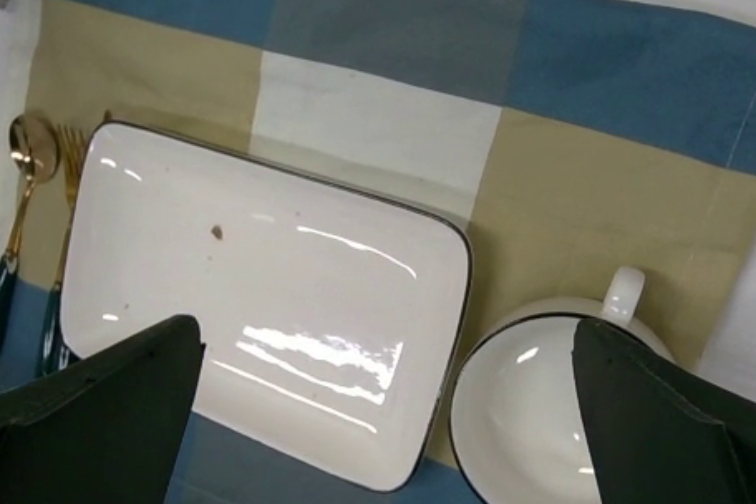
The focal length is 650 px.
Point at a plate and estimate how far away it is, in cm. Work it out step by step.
Location: (325, 290)
Opposite edges: (219, 421), (294, 172)
Apparent size = sqrt((294 - 219)^2 + (421 - 172)^2) = 260 px
Actual size: about 15.3 cm
Distance from the camera = focal length * actual size / apparent size = 650 * 15.3 / 260 = 38.2 cm
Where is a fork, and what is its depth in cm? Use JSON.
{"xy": [75, 150], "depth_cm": 42.1}
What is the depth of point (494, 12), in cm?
32.0
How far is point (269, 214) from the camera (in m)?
0.371
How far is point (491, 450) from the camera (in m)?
0.319
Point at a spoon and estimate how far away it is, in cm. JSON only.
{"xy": [32, 136], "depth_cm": 42.5}
